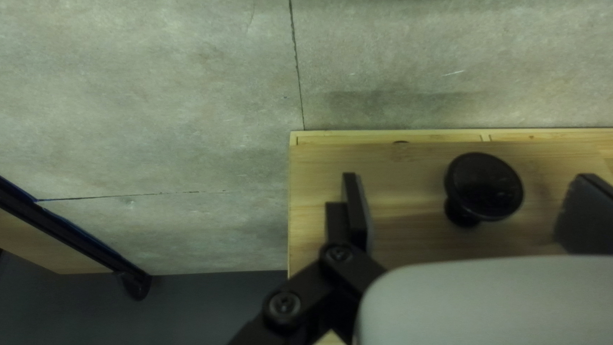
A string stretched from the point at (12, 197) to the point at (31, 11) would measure 255 mm.
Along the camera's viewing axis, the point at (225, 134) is 317 mm out.
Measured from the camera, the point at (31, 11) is 214 mm away.
